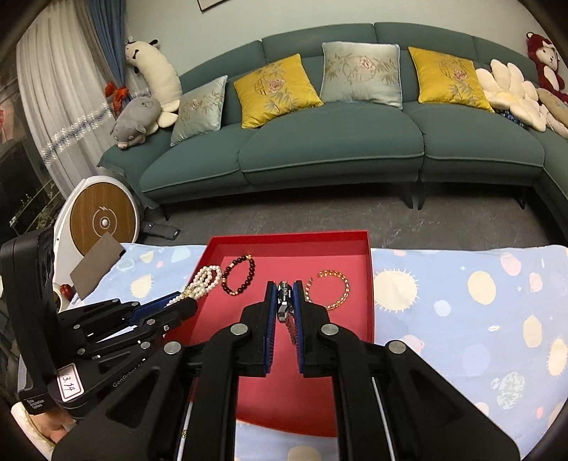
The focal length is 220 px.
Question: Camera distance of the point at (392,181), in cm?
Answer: 74.3 cm

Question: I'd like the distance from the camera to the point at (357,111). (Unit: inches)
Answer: 30.3 in

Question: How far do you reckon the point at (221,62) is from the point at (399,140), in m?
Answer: 1.256 m

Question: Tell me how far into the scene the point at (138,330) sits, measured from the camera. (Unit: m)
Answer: 0.112 m

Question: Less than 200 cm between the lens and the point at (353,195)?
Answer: yes

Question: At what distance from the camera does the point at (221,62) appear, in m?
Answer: 1.103 m

